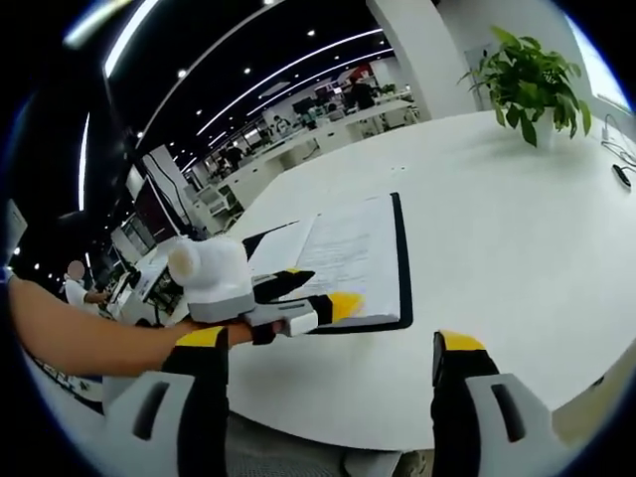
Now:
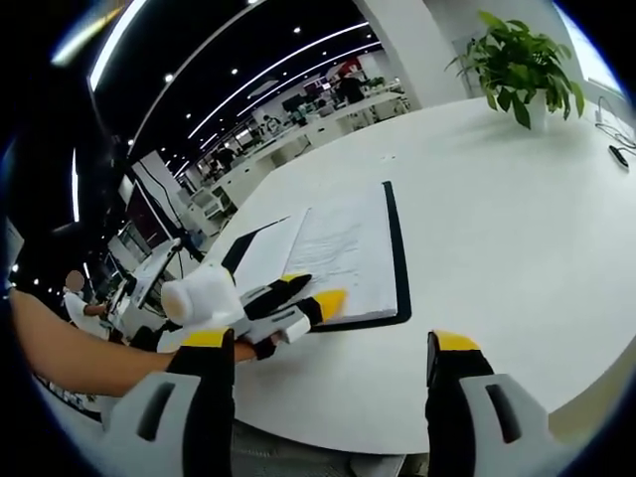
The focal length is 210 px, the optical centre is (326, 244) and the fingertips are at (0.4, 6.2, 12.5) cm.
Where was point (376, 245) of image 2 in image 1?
[383, 255]
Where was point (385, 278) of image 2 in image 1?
[390, 286]
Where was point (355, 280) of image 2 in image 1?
[362, 286]
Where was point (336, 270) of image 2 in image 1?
[344, 277]
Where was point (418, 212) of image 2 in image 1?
[424, 224]
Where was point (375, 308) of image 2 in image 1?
[380, 312]
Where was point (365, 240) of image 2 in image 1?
[373, 250]
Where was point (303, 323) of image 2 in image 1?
[310, 318]
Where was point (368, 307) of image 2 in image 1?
[373, 312]
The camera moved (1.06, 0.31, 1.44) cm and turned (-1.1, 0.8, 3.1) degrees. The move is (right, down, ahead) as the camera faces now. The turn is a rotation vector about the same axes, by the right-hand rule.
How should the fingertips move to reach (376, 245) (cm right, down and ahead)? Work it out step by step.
Match in image 1: (383, 255)
Lens distortion: small
With the camera's turn undone = (383, 255) rotated by (1.1, -0.8, -3.1) degrees = (380, 248)
Disparity in x = 380 − 376 = 4 px, too small to triangulate
Depth by eye ≈ 29.3 cm
Right of the camera = (x − centre x) × depth ÷ focal length = (376 − 326) × 29.3 ÷ 210 = 7.0 cm
Down from the camera = (y − centre y) × depth ÷ focal length = (245 − 244) × 29.3 ÷ 210 = 0.1 cm
From the fingertips = (right, down, depth) − fingertips = (7.0, 0.1, 29.3) − (0.4, 6.2, 12.5) = (6.6, -6.1, 16.8) cm
If I closed now, would that point be between the fingertips? no
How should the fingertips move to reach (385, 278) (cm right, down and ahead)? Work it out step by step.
Match in image 1: (390, 286)
Lens distortion: small
With the camera's turn undone = (390, 286) rotated by (1.1, -0.8, -3.1) degrees = (389, 278)
Disparity in x = 389 − 385 = 4 px, too small to triangulate
Depth by eye ≈ 24.2 cm
Right of the camera ≈ 7.0 cm
Down from the camera ≈ 4.1 cm
From the fingertips = (right, down, depth) − fingertips = (7.0, 4.1, 24.2) − (0.4, 6.2, 12.5) = (6.6, -2.1, 11.7) cm
If I closed now, would that point be between the fingertips? no
